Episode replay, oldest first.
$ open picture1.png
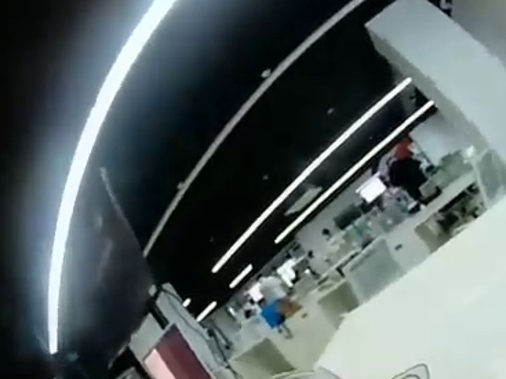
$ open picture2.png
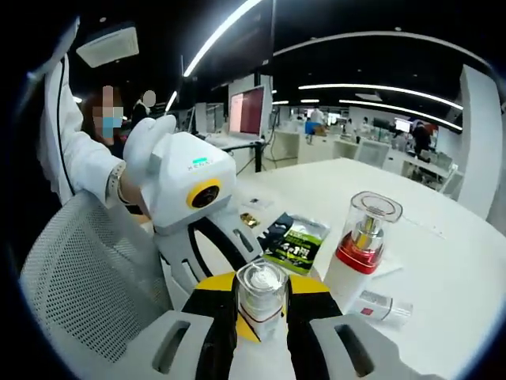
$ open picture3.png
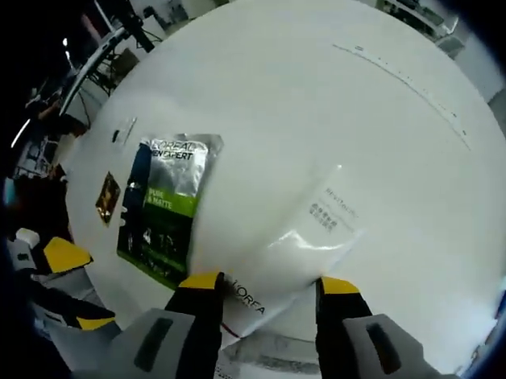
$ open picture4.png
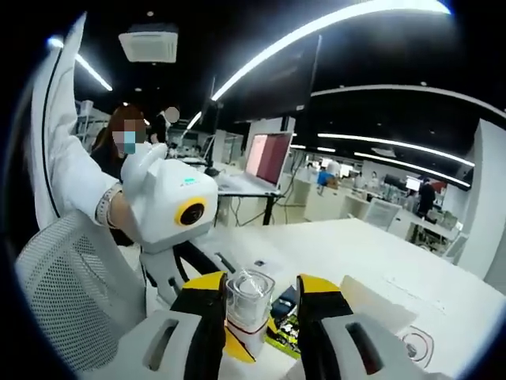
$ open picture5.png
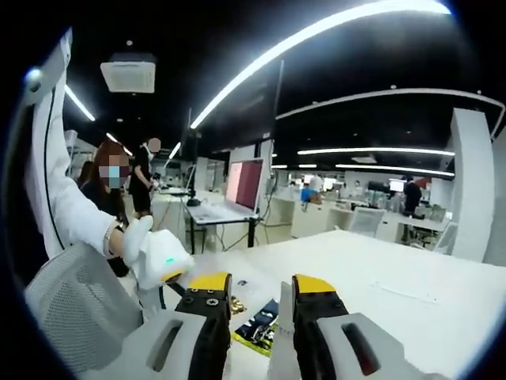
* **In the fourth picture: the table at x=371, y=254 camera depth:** 1.8 feet
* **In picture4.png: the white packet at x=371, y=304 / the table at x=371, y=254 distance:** 2.0 feet
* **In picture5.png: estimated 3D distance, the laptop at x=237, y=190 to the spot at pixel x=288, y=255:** 1.3 feet
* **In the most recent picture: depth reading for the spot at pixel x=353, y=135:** 12.4 feet
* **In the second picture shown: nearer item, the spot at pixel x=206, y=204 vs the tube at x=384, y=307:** the spot at pixel x=206, y=204
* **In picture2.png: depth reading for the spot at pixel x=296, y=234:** 1.1 feet
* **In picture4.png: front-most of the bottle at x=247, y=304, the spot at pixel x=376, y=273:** the bottle at x=247, y=304
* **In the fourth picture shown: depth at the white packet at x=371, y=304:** 0.2 feet
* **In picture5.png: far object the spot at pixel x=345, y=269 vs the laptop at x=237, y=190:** the laptop at x=237, y=190
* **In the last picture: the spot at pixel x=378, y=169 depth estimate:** 13.8 feet
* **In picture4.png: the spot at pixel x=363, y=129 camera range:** 12.5 feet
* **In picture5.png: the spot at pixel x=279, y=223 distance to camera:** 12.3 feet
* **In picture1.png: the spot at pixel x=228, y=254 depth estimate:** 17.0 feet
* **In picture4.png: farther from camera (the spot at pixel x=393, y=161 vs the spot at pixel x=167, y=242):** the spot at pixel x=393, y=161
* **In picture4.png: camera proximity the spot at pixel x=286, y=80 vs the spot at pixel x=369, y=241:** the spot at pixel x=286, y=80
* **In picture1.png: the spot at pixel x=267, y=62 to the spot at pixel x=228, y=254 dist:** 11.4 feet
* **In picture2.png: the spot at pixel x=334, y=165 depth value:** 2.9 feet
